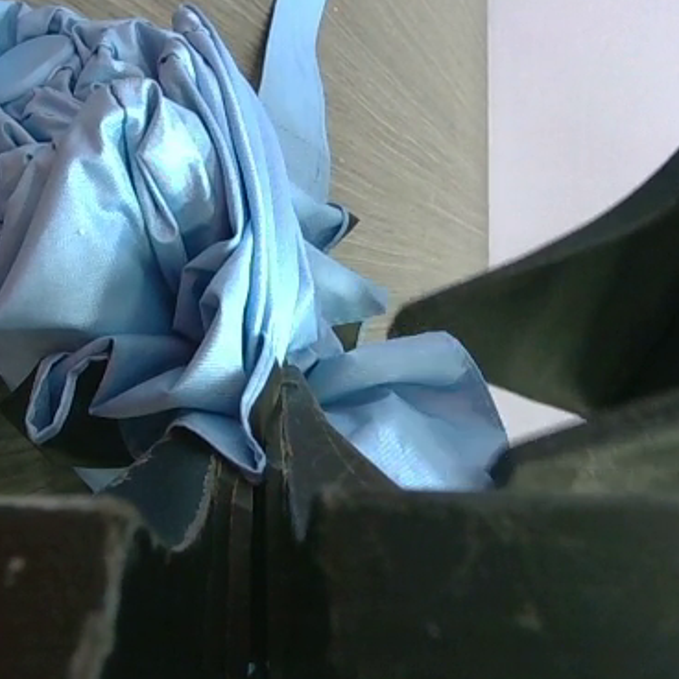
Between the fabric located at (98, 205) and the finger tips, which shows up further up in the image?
The fabric located at (98, 205)

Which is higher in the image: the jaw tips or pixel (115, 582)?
The jaw tips

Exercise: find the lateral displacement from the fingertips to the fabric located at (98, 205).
Left 2.2 cm

